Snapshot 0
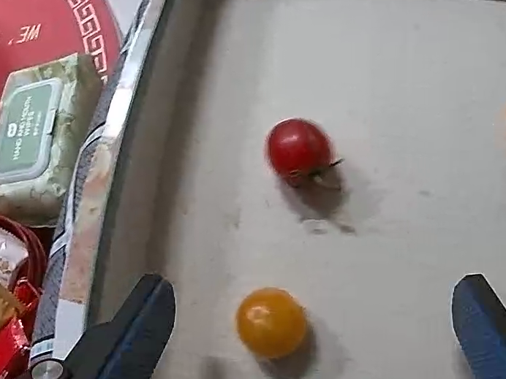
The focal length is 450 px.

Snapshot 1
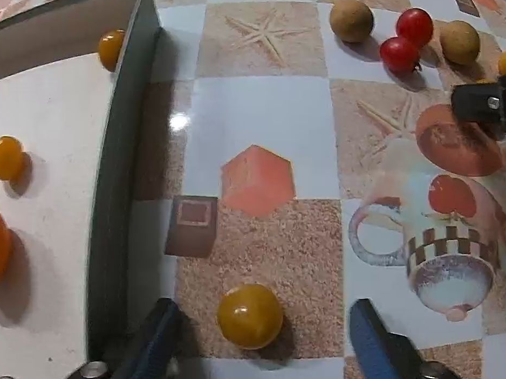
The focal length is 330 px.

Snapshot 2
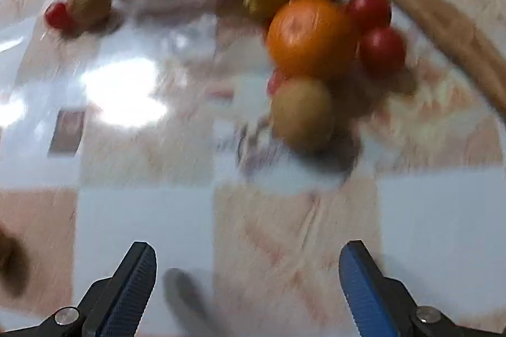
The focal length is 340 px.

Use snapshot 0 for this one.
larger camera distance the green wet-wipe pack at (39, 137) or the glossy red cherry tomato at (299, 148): the green wet-wipe pack
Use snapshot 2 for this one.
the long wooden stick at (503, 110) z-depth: 12 cm
